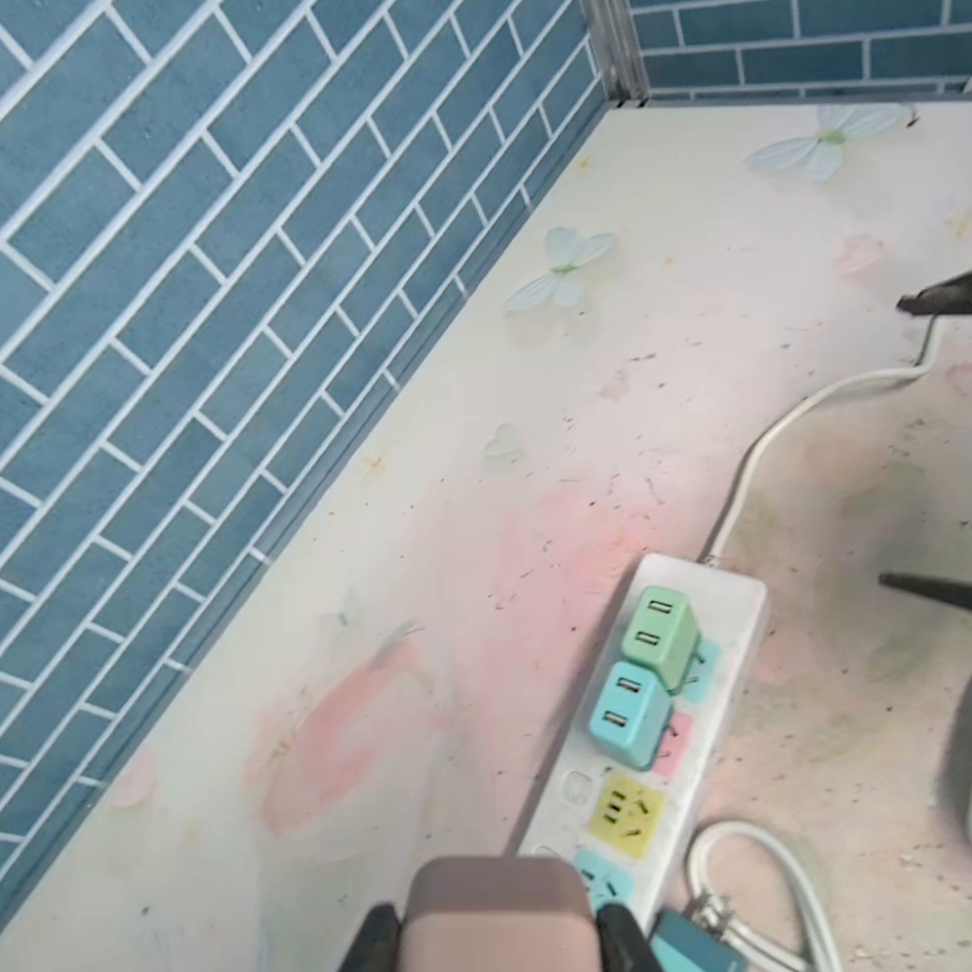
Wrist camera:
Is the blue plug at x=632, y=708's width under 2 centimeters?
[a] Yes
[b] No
[b]
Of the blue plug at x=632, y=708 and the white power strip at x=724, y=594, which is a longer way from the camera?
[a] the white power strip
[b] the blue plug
[a]
